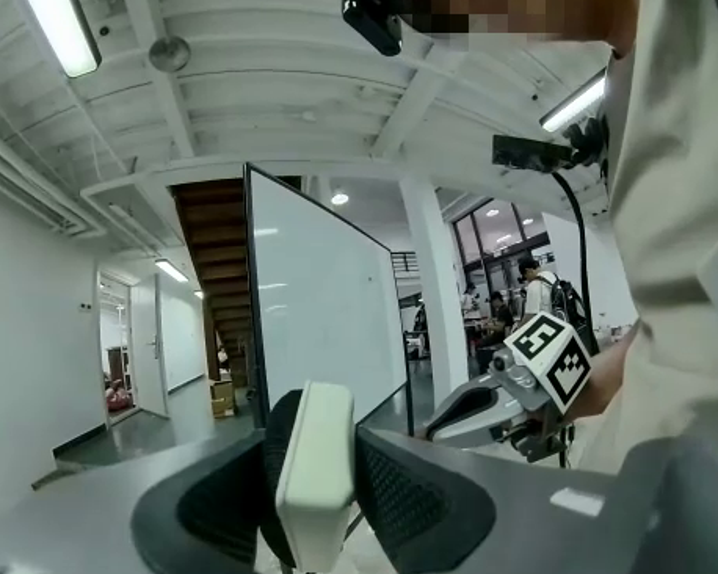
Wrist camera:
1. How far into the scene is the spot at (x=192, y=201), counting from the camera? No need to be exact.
The distance from the camera to the spot at (x=192, y=201) comes out to 2.0 m.
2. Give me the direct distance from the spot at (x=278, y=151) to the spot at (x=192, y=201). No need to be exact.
The spot at (x=192, y=201) lies at a distance from the spot at (x=278, y=151) of about 1.1 m.
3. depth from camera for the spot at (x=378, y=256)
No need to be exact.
The spot at (x=378, y=256) lies at roughly 1.4 m from the camera.
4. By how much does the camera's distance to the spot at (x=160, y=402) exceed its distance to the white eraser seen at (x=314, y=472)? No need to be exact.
The additional distance from the camera to the spot at (x=160, y=402), beyond the white eraser seen at (x=314, y=472), is 2.2 m.
